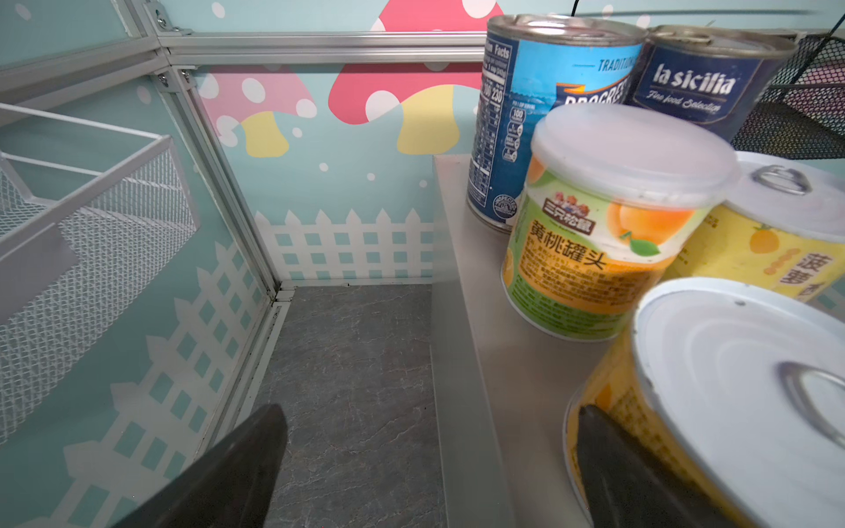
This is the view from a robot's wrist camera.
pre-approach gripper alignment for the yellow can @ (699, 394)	7 centimetres right, 3 centimetres up.
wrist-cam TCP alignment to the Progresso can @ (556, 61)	6 centimetres right, 10 centimetres up.
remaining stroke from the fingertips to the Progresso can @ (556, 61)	11 centimetres.
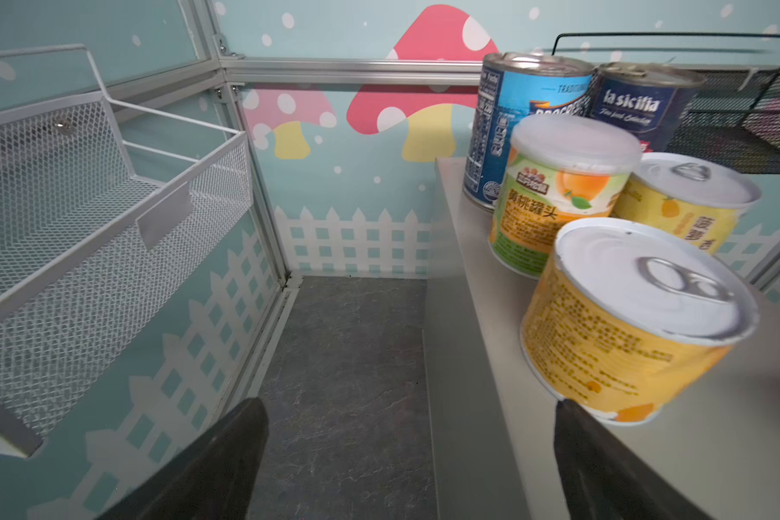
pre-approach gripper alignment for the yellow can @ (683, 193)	18 centimetres right, 3 centimetres up.
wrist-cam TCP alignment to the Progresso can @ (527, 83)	9 centimetres right, 9 centimetres up.
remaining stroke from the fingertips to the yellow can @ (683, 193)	12 centimetres.
